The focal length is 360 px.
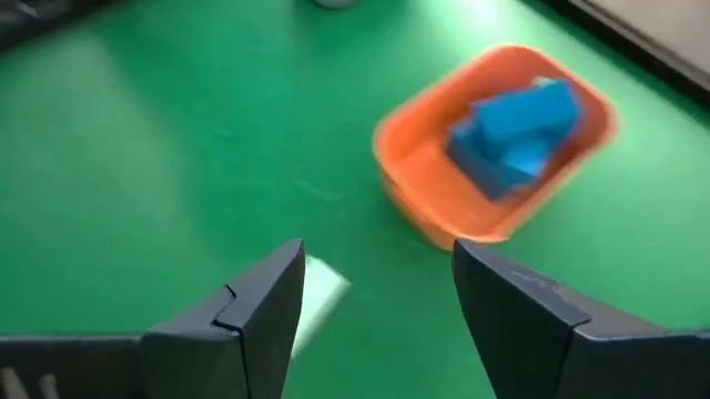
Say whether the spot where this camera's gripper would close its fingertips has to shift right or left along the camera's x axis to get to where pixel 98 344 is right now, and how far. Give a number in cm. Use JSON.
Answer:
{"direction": "left", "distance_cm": 3.5}

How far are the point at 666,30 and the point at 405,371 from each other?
392mm

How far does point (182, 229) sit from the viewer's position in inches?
10.58

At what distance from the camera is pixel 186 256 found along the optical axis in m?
0.260

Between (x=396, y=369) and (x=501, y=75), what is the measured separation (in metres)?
0.228

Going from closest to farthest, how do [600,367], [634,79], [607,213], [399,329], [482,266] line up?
[600,367] < [482,266] < [399,329] < [607,213] < [634,79]

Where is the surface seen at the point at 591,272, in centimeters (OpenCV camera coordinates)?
(16.9, 5.3, 25.3)

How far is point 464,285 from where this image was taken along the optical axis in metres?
0.100

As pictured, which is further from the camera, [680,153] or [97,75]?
[97,75]

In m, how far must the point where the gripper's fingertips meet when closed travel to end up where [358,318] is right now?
0.147

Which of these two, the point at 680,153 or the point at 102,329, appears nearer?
the point at 102,329

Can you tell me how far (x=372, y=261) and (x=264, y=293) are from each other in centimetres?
19.1

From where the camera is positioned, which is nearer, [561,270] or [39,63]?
[561,270]

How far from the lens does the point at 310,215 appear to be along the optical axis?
273 millimetres

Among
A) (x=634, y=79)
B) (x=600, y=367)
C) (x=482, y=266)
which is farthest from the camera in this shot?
(x=634, y=79)

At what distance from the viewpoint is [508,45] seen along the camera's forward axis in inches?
10.34

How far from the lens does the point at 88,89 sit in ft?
1.073

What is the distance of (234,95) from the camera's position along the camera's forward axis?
0.322m

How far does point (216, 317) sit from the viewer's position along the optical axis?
2.43 inches

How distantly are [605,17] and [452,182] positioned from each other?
0.784 ft

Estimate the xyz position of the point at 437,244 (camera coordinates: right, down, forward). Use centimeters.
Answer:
(5.9, 3.3, 25.1)

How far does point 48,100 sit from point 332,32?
0.267 meters

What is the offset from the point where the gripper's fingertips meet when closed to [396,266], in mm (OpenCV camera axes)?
(21, 31, 147)

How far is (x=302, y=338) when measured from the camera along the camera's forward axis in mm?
232

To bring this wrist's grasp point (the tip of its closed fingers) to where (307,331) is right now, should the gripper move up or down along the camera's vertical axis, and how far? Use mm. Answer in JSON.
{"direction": "down", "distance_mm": 69}

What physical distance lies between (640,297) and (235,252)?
28.5cm

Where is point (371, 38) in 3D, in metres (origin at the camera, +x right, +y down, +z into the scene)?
(0.018, -0.155, 0.350)
